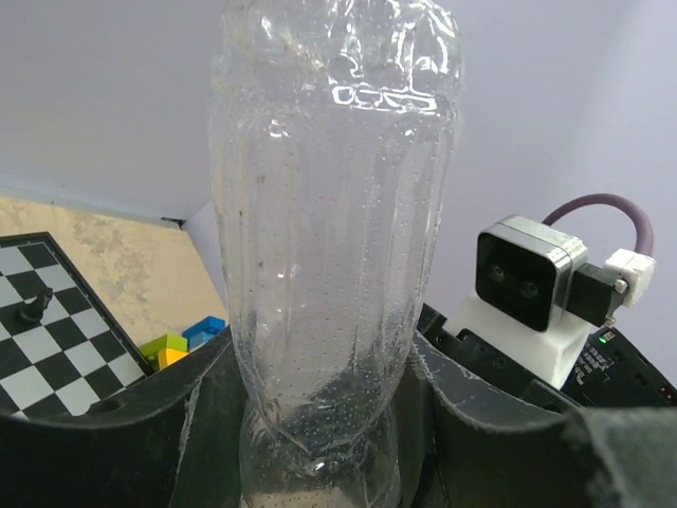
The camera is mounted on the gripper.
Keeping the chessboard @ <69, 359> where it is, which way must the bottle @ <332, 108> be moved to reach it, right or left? Left
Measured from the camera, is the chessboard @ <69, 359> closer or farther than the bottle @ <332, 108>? Farther
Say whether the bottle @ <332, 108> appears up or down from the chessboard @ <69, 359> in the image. Up
